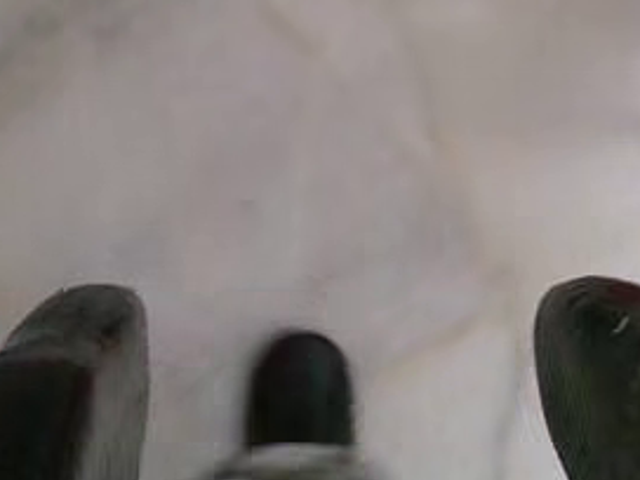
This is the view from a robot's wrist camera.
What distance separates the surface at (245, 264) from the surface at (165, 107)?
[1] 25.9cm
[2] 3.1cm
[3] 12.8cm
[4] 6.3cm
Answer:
3
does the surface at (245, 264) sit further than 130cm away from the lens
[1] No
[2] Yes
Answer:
1
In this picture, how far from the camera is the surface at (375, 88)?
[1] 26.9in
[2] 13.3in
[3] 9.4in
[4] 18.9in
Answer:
1
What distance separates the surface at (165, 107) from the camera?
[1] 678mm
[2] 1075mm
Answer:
1
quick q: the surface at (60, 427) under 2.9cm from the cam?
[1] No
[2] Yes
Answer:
1
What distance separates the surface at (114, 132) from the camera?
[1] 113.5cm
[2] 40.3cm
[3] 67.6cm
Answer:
3
